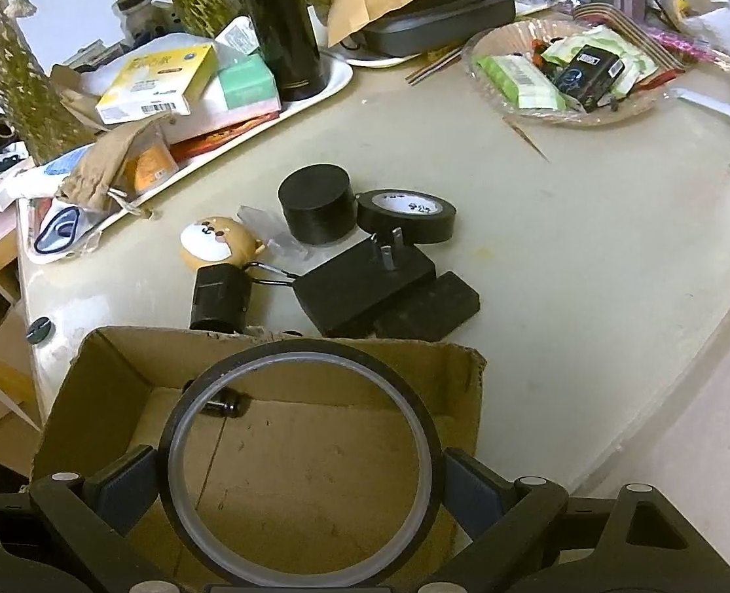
What is the depth value of the surface at (36,53)? Answer: 80.0 centimetres
checking depth order, the surface at (554,197) or the surface at (590,516) nearer the camera? Answer: the surface at (590,516)
What's the straight distance from the surface at (359,274) over to the surface at (123,440)? Answer: 19.6 centimetres
Tell which is farther away: the surface at (147,6) or the surface at (423,220). Answer: the surface at (147,6)
